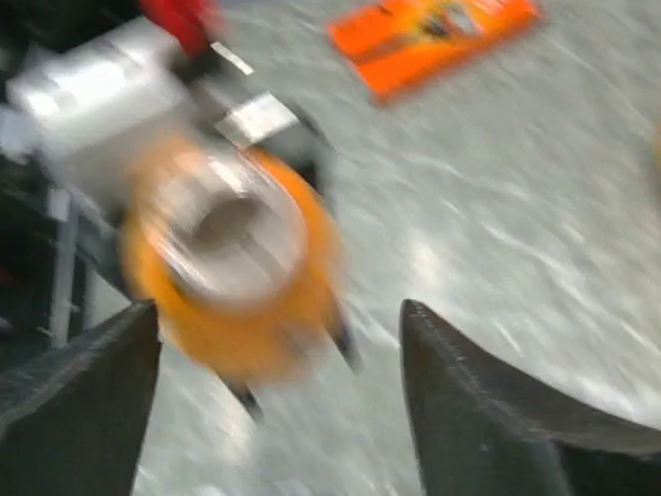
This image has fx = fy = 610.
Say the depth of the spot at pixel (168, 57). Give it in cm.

It's roughly 16.2 centimetres from the lens.

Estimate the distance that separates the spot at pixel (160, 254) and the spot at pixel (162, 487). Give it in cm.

40.0 centimetres or so.

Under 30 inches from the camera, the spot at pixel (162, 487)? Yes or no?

yes

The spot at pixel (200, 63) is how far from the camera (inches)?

I'd estimate 6.5 inches.

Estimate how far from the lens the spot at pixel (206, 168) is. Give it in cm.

Depth: 13.7 centimetres.

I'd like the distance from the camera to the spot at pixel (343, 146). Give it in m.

Depth: 0.580 metres.

